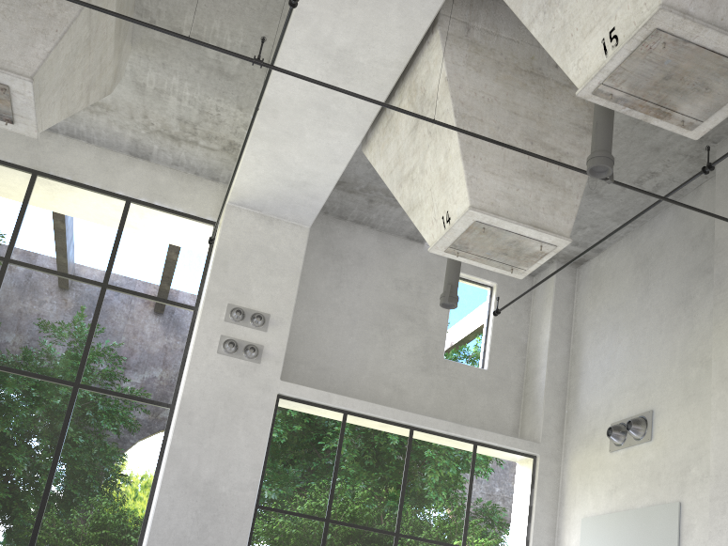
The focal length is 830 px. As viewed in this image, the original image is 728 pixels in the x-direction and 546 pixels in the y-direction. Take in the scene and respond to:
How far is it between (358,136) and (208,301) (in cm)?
358

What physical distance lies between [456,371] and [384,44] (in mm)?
6728

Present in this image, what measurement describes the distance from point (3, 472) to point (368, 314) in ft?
47.0

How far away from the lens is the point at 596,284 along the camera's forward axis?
14441mm

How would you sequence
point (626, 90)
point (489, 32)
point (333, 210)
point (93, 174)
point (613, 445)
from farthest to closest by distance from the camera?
point (333, 210) > point (93, 174) > point (613, 445) > point (489, 32) > point (626, 90)

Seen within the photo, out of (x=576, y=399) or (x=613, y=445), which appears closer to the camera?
(x=613, y=445)

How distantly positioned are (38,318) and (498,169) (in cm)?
2465

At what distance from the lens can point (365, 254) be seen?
587 inches

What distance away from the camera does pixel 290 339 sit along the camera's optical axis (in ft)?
45.5

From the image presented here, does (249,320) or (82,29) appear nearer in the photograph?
(82,29)

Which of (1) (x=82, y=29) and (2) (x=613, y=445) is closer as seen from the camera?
(1) (x=82, y=29)

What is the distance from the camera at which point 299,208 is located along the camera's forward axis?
1333cm

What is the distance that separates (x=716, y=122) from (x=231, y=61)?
22.2 feet

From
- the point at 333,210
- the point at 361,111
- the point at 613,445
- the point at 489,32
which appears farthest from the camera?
the point at 333,210

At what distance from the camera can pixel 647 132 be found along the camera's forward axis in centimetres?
1147

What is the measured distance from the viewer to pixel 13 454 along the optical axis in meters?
22.8

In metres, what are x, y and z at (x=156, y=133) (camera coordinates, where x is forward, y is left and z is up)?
(13.47, 3.29, 2.18)

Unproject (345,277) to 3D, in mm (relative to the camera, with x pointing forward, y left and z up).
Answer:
(14605, 329, -94)

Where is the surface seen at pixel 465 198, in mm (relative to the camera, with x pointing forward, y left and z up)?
(8708, -1056, 760)

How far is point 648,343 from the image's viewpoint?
12358 millimetres

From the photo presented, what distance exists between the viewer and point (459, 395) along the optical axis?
47.4 feet

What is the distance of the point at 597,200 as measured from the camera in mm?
13160

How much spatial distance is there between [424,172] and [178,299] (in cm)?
2563
